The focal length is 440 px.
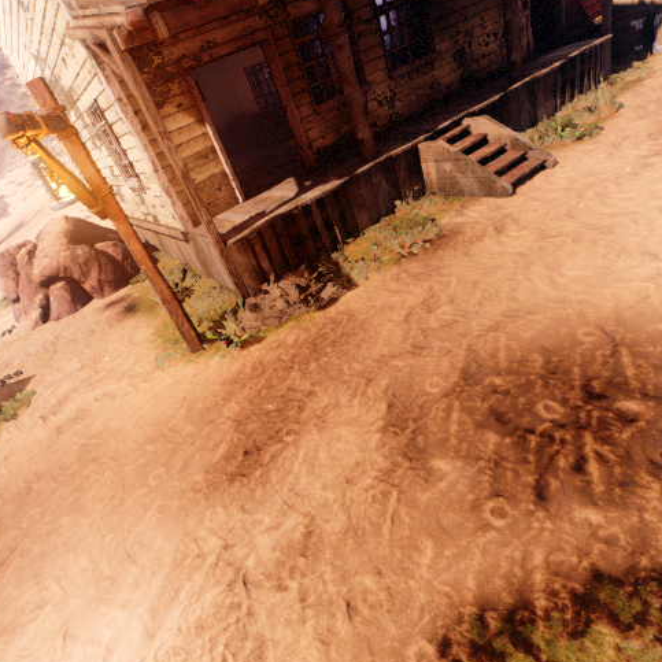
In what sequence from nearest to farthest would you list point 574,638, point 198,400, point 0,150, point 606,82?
point 574,638 < point 198,400 < point 606,82 < point 0,150

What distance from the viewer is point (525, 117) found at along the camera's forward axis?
943cm

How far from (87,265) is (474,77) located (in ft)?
32.8

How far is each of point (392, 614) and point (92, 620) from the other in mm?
2222

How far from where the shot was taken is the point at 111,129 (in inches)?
322

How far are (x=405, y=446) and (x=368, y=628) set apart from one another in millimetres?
1376

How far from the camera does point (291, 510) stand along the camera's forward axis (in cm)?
330

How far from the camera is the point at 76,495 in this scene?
4358 millimetres

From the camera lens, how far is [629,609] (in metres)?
2.09

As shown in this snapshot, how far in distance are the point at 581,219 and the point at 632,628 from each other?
193 inches

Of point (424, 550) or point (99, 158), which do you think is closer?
point (424, 550)

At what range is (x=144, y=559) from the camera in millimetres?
3362

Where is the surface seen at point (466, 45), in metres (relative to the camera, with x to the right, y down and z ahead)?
(3.10, -6.45, 10.51)

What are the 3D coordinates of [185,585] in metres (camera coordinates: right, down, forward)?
(-1.05, 1.84, 3.04)

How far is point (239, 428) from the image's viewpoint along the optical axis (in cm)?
440

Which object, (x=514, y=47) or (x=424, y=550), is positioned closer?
(x=424, y=550)

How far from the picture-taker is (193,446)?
440 centimetres

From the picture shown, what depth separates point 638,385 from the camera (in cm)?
322

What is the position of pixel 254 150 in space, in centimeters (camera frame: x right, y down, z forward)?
(-258, -603, 1529)

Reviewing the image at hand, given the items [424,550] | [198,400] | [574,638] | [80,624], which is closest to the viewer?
[574,638]

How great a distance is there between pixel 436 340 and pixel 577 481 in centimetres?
204

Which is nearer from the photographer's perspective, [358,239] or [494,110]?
[358,239]

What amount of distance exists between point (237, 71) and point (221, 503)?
51.7ft
